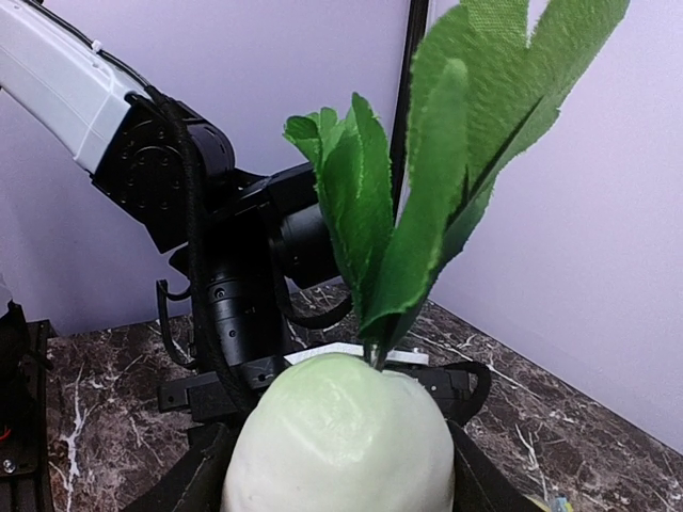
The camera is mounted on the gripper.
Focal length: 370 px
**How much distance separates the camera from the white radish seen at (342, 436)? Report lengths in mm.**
About 63mm.

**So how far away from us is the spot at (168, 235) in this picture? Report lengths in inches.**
About 7.3in.

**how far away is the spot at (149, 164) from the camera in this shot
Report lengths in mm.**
About 171mm.

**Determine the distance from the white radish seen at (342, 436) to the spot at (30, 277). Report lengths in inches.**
About 24.2in.

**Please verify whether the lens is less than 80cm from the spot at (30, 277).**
Yes.

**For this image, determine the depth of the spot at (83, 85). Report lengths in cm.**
About 15.8cm.

